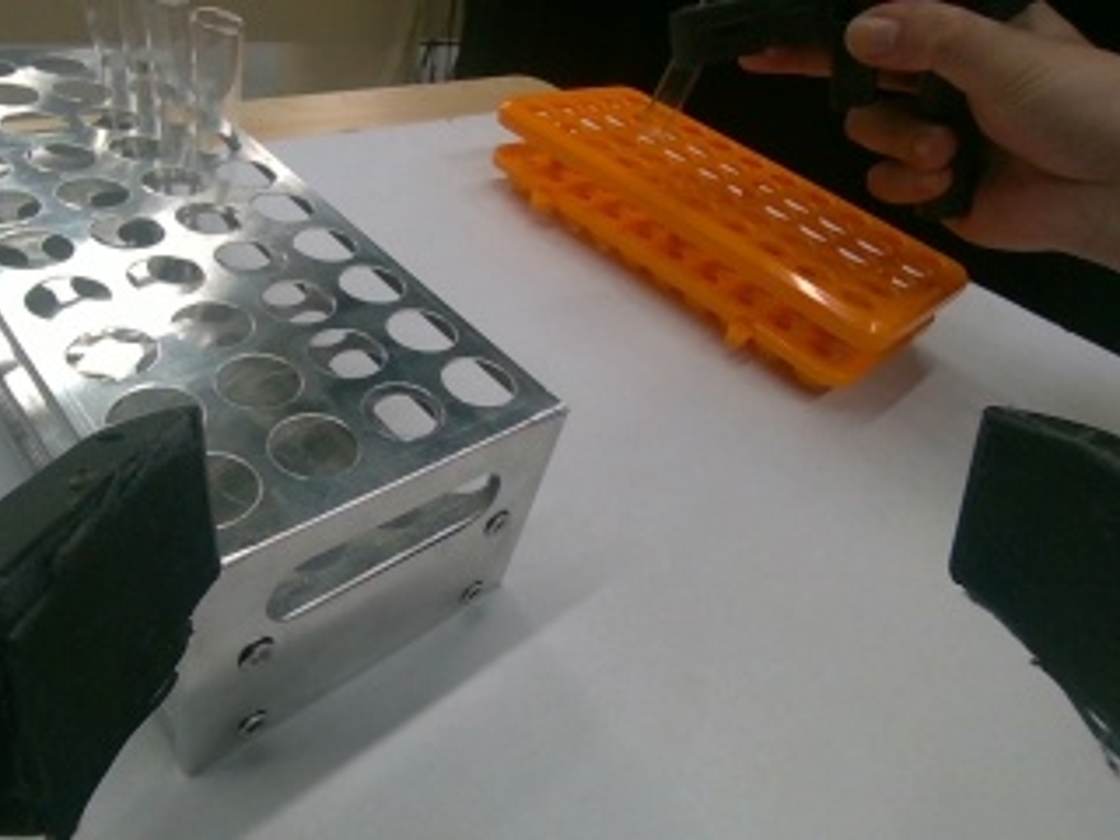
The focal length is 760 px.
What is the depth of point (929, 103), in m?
0.310
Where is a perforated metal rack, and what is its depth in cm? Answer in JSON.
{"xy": [145, 285], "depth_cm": 18.6}
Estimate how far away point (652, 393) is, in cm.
32.7
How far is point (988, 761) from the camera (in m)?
0.224
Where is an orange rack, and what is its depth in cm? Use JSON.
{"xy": [820, 288], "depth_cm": 33.3}
